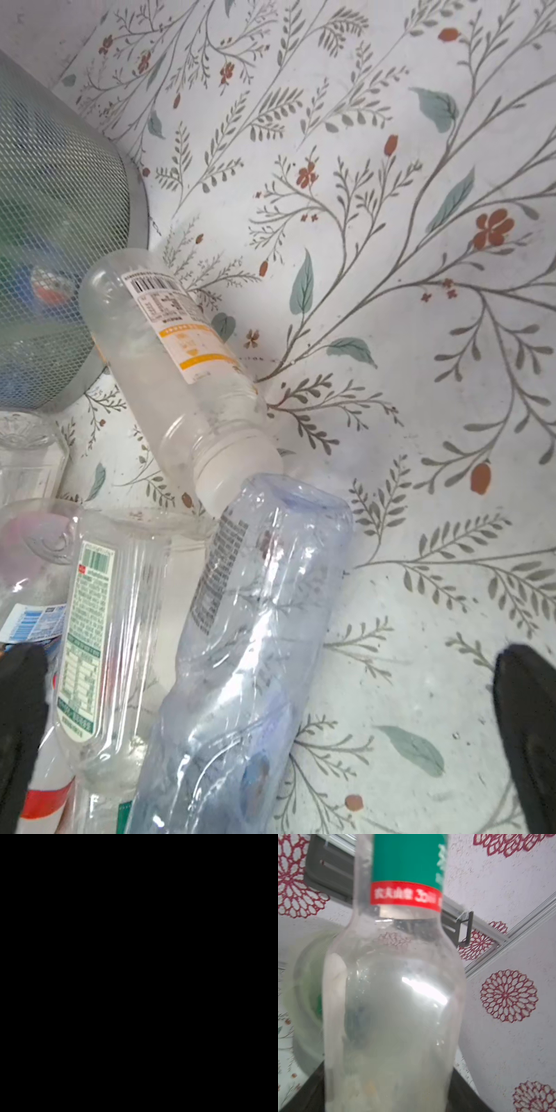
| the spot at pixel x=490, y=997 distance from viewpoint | 31.1 inches |
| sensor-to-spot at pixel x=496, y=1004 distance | 30.3 inches |
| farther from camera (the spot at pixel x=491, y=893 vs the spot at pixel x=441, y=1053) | The spot at pixel x=491, y=893 |
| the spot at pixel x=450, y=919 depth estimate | 21.3 inches |
